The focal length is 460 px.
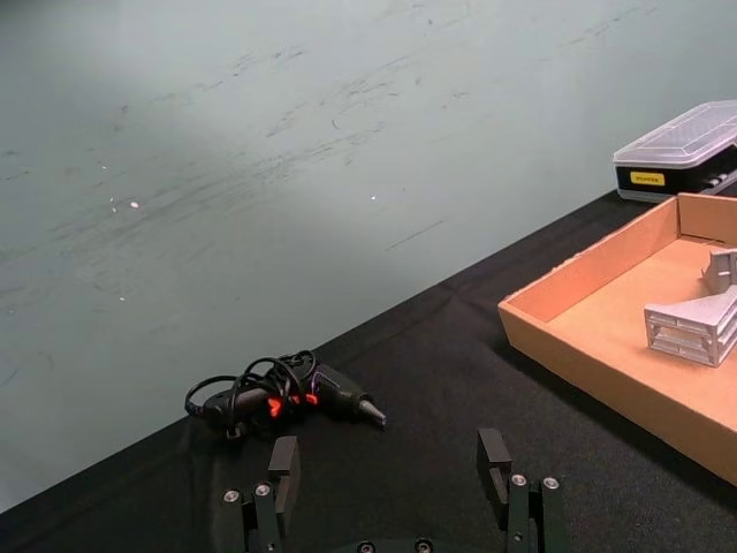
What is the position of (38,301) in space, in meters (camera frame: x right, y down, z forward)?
(-0.458, 0.044, 0.620)

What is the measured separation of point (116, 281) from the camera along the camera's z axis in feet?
2.112

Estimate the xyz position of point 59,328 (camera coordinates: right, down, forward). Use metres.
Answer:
(-0.442, 0.084, 0.638)

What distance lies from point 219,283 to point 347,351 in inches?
13.08

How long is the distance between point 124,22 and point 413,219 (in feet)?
1.586

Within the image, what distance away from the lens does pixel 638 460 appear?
0.789ft

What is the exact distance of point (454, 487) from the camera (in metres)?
0.266

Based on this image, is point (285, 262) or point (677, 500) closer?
point (677, 500)

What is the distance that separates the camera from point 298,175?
678 mm

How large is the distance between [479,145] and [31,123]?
2.088 ft

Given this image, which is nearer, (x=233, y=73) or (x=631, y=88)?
(x=233, y=73)

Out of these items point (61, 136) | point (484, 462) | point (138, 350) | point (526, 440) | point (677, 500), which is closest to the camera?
point (484, 462)

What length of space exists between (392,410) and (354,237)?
0.423 meters

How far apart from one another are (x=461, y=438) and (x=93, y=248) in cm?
56.7

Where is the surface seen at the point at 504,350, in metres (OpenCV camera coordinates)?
(0.106, 0.064, 0.357)

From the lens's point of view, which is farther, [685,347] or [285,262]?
[285,262]

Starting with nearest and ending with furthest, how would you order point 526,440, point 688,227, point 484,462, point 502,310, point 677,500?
point 484,462 → point 677,500 → point 526,440 → point 502,310 → point 688,227

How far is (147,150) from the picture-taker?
0.610 m

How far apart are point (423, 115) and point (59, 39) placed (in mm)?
492

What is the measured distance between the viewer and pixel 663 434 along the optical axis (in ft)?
0.791

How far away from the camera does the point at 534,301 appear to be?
1.158ft

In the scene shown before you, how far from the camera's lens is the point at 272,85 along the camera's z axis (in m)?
0.634

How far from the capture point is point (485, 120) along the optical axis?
2.440ft
